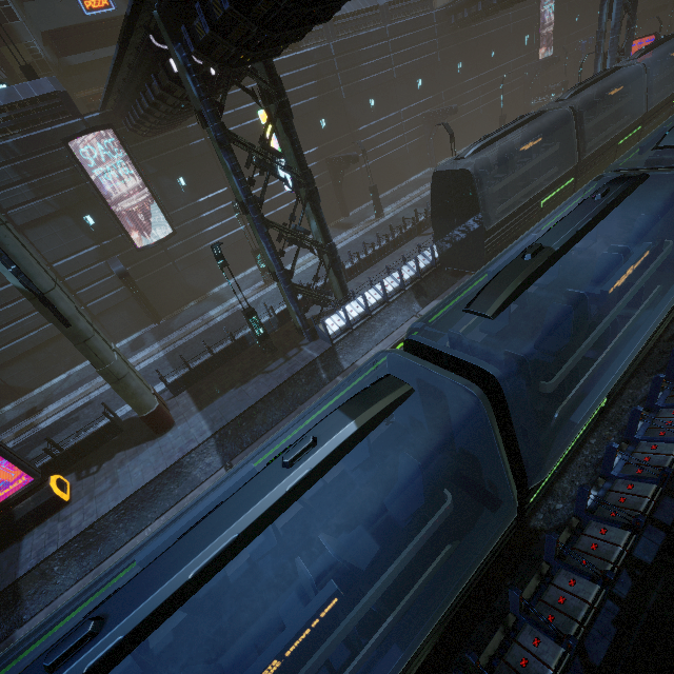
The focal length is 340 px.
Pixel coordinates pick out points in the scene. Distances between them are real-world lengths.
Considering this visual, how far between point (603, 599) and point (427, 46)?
39.4 metres

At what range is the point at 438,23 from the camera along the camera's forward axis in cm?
3041

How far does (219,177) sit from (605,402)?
25.0 metres

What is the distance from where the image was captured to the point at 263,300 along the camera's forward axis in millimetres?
21188

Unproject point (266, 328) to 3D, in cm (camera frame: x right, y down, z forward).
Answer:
(-361, -46, 1739)

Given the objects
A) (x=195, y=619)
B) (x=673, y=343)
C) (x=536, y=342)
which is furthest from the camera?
(x=673, y=343)

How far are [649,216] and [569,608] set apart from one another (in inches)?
331

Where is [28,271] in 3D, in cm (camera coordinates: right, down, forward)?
(-899, -192, 984)

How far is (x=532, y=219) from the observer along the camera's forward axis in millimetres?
16406

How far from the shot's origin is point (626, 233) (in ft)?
30.8

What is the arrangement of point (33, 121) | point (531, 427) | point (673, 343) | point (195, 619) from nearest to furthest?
point (195, 619) < point (531, 427) < point (673, 343) < point (33, 121)

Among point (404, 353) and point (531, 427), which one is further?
point (531, 427)

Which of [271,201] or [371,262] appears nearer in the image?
[371,262]

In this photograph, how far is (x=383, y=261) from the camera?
20.3 metres

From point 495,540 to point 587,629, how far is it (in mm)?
2048

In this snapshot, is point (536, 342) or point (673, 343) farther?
point (673, 343)

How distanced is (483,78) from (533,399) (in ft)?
135

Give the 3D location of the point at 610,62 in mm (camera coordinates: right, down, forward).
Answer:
(19754, -19830, 24359)

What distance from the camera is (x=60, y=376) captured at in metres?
21.6

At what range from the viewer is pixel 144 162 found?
20.8 meters

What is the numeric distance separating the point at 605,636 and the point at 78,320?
49.6 ft

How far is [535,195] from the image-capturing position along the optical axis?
51.8 ft

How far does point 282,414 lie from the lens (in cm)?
1369
